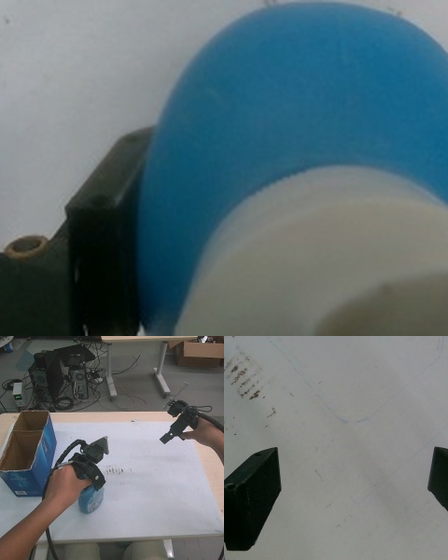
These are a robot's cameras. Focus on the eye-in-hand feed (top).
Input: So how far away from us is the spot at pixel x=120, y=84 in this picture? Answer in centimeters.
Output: 22.0 cm.
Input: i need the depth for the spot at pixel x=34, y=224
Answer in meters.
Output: 0.239 m.
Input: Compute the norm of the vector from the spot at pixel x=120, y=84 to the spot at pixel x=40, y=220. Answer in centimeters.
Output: 8.2 cm.
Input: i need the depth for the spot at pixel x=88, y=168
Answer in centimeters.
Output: 23.1 cm.
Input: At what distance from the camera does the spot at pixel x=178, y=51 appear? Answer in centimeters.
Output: 21.5 cm.
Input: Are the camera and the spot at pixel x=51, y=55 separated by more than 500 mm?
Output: No.
